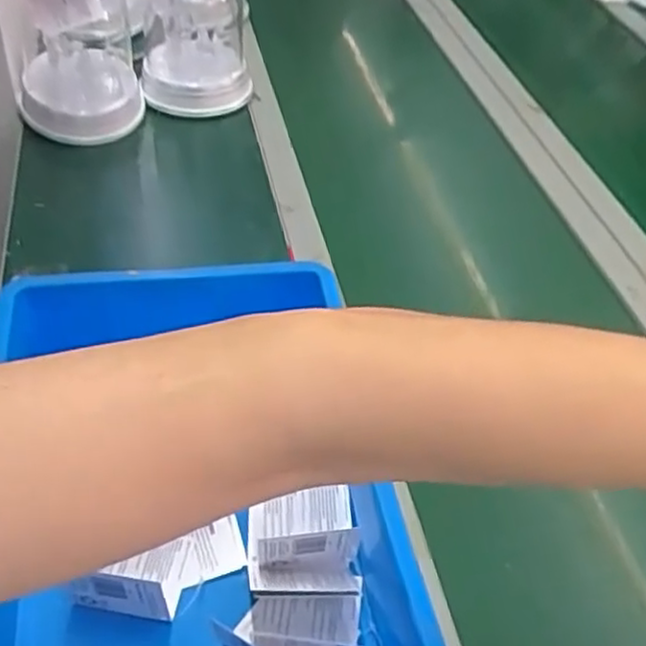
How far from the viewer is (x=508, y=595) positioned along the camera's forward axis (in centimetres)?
59.5

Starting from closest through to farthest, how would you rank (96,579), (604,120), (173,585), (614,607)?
(96,579) → (173,585) → (614,607) → (604,120)

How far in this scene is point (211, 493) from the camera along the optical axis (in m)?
0.22

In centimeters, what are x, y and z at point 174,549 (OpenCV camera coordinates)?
(-11.0, 16.8, 50.6)

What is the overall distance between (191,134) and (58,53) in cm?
18.4

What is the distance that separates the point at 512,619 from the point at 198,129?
694mm

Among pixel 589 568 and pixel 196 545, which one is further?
pixel 589 568

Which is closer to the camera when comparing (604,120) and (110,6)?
(110,6)

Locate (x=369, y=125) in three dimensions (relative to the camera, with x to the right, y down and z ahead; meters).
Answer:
(0.112, -0.489, 1.805)

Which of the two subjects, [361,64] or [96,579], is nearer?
[96,579]

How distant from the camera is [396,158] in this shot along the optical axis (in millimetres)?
1814

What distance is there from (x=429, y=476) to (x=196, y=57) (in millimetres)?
845

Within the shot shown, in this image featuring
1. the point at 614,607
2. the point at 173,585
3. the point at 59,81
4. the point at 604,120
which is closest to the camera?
the point at 173,585

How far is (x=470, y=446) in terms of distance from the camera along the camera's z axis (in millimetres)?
233

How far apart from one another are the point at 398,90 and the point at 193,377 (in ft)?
5.12

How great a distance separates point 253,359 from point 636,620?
461 millimetres

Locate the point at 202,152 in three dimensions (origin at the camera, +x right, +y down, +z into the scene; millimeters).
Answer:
(-159, -221, 932)

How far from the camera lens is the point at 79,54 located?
33.94 inches

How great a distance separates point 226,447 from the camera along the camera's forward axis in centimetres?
21.5

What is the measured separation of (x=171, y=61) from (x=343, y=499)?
68.6 centimetres

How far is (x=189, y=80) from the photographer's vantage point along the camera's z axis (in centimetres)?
94.3

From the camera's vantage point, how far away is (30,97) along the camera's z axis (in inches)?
33.56

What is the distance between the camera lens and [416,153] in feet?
5.74
